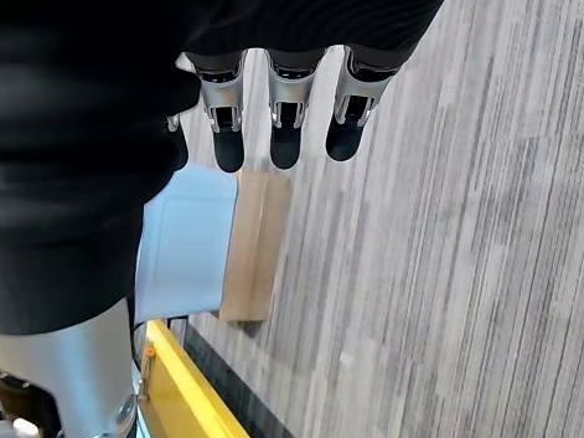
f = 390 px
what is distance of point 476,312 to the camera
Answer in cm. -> About 63.4 cm from the camera.
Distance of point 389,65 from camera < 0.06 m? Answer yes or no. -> No
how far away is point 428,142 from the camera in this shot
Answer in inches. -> 28.3 in from the camera.
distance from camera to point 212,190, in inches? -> About 38.0 in.
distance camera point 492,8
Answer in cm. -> 63.8 cm.
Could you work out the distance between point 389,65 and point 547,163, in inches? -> Looks like 22.0 in.
